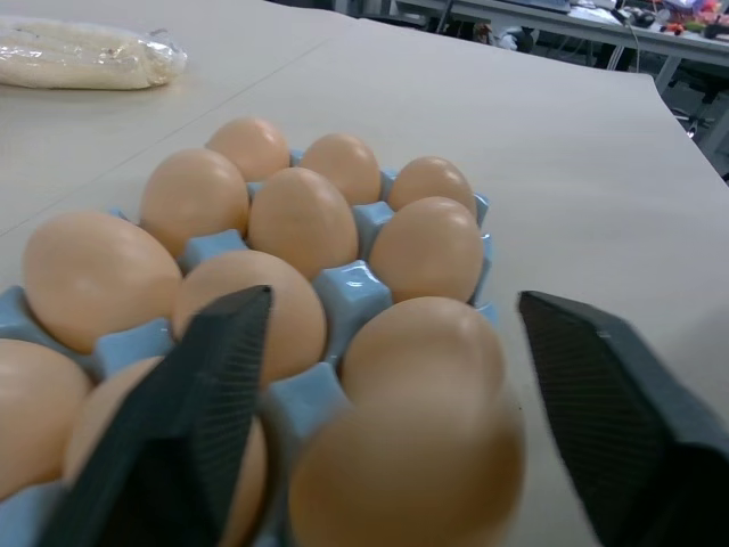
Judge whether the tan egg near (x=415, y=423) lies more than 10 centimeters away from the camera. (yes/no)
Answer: no
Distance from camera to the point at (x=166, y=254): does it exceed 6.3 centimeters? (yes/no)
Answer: yes
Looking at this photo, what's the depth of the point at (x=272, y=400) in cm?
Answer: 11.0
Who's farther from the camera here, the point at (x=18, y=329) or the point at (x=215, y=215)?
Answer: point at (x=215, y=215)
